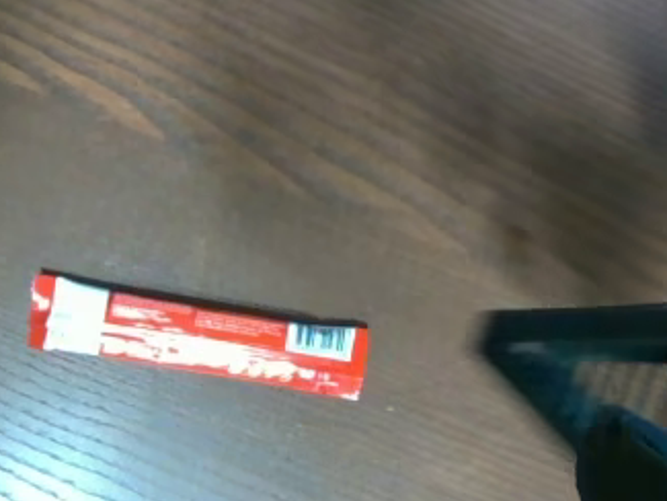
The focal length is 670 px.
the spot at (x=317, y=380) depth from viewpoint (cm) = 32.4
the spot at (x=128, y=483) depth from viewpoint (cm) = 30.6
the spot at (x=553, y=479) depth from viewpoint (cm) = 34.6
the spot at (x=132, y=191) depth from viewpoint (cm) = 31.4
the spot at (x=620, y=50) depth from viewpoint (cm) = 37.3
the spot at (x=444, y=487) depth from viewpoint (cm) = 33.5
